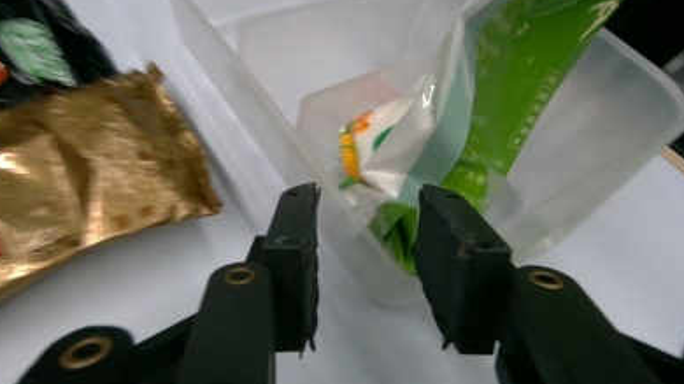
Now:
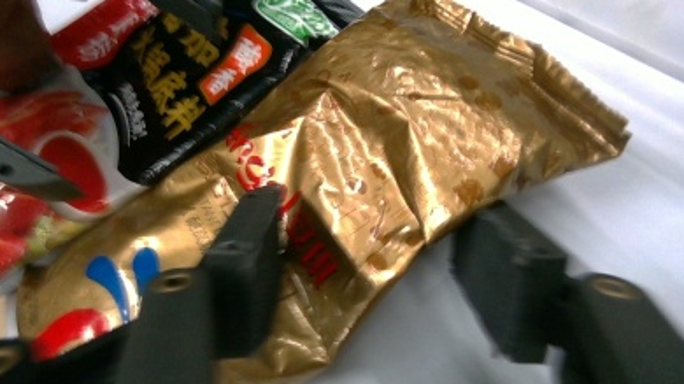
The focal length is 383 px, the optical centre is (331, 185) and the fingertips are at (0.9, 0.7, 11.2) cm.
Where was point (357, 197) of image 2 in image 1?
[38, 211]
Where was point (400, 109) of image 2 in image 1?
[96, 162]
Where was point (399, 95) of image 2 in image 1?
[98, 152]
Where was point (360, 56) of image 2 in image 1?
[80, 117]
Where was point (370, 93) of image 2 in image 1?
[77, 145]
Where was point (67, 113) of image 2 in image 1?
out of view
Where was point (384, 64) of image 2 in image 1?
[96, 127]
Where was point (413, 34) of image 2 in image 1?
[125, 112]
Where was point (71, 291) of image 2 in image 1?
out of view
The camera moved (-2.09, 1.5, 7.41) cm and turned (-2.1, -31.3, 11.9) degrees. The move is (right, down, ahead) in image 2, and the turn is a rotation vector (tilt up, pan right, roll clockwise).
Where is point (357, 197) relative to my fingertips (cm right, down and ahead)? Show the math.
In image 1: (38, 211)
Lens distortion: small
With the camera's turn undone = (38, 211) rotated by (2.1, 31.3, -11.9) degrees = (297, 222)
Parallax in x = 297 - 357 = -60 px
Pixels from centre = 297 - 331 = -34 px
Depth = (focal length * move right - pixels from centre * move ahead) / parallax = (383 * (-2.09) - (-34) * 7.41) / (-60) = (-800.47 - (-251.94)) / (-60) = -548.53 / (-60) = 9.1 cm
Right of the camera = (x - centre x) * depth / focal length = (357 - 331) * 9.1 / 383 = 0.6 cm
Down from the camera = (y - centre y) * depth / focal length = (197 - 185) * 9.1 / 383 = 0.3 cm
Offset = (right, down, depth) - fingertips = (0.6, 0.3, 9.1) - (0.9, 0.7, 11.2) = (-0.3, -0.4, -2.1) cm
Would the fingertips close on that exact spot? yes
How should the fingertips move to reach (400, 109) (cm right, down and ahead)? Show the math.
In image 1: (96, 162)
Lens distortion: small
With the camera's turn undone = (96, 162) rotated by (2.1, 31.3, -11.9) degrees = (327, 174)
Parallax in x = 327 - 400 = -73 px
Pixels from centre = 327 - 331 = -4 px
Depth = (focal length * move right - pixels from centre * move ahead) / parallax = (383 * (-2.09) - (-4) * 7.41) / (-73) = (-800.47 - (-29.64)) / (-73) = -770.83 / (-73) = 10.6 cm
Right of the camera = (x - centre x) * depth / focal length = (400 - 331) * 10.6 / 383 = 1.9 cm
Down from the camera = (y - centre y) * depth / focal length = (109 - 185) * 10.6 / 383 = -2.1 cm
Offset = (right, down, depth) - fingertips = (1.9, -2.1, 10.6) - (0.9, 0.7, 11.2) = (1.0, -2.8, -0.6) cm
Would the fingertips close on that exact spot? no
